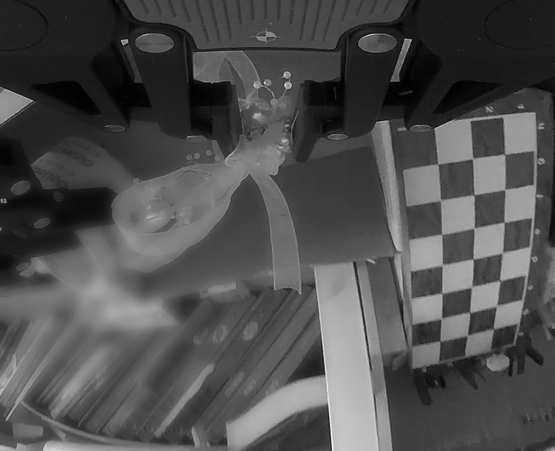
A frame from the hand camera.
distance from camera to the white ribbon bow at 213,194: 0.136 meters
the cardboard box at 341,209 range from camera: 0.309 meters
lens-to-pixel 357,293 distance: 0.349 meters
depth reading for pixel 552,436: 0.428 meters
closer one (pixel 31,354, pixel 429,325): pixel 429,325
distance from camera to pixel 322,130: 0.105 meters
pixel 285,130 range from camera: 0.131 meters
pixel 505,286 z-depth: 0.319 meters
